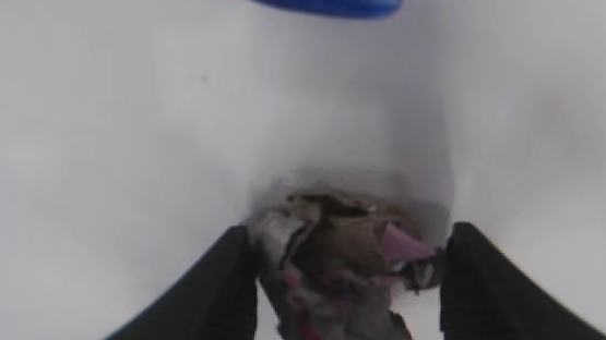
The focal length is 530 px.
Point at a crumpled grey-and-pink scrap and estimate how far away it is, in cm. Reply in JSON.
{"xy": [348, 307], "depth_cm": 10.2}
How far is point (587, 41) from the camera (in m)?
0.108
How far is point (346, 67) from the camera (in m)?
0.108
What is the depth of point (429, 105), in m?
0.112
